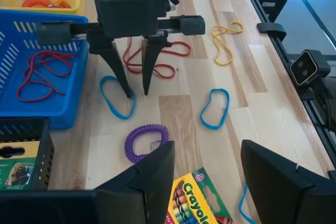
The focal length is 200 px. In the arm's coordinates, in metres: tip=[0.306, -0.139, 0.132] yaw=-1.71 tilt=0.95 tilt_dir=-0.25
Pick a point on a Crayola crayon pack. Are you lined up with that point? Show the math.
Crayola crayon pack: pixel (194, 199)
Spot straight below the gripper: (184, 199)
Offset right in the picture ≈ 0.011 m
Offset up in the picture ≈ 0.001 m
Picture right, in the arm's axes = (cos(yaw), sin(yaw)) = (cos(-1.71), sin(-1.71)) = (-0.139, -0.990)
Picture up, in the arm's axes = (-sin(yaw), cos(yaw)) = (0.990, -0.139)
Move = offset right × picture right + offset up × picture up = 0.011 × (-0.139, -0.990) + 0.001 × (0.990, -0.139) = (-0.001, -0.011) m
Target = tip + move = (0.306, -0.139) + (-0.001, -0.011) = (0.305, -0.150) m
Distance to move = √((-0.001)² + (-0.011)²) = 0.011 m
Lined up (within 0.02 m)? 0.011 < 0.02, so yes
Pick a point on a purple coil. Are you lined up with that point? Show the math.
Purple coil: pixel (146, 142)
Spot straight below the gripper: (184, 199)
Offset right in the picture ≈ -0.049 m
Offset up in the picture ≈ 0.066 m
Picture right, in the arm's axes = (cos(yaw), sin(yaw)) = (cos(-1.71), sin(-1.71)) = (-0.139, -0.990)
Picture up, in the arm's axes = (-sin(yaw), cos(yaw)) = (0.990, -0.139)
Move = offset right × picture right + offset up × picture up = -0.049 × (-0.139, -0.990) + 0.066 × (0.990, -0.139) = (0.072, 0.039) m
Target = tip + move = (0.306, -0.139) + (0.072, 0.039) = (0.378, -0.100) m
Distance to move = √(0.072² + 0.039²) = 0.082 m
Lined up (within 0.02 m)? 0.082 ≥ 0.02, so no
